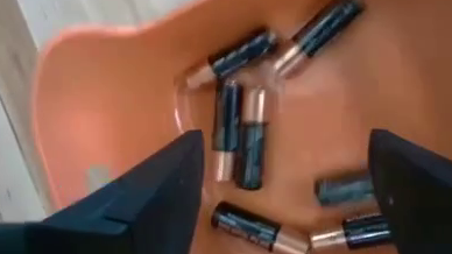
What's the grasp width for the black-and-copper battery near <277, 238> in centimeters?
1.3

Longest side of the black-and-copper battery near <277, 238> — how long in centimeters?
4.9

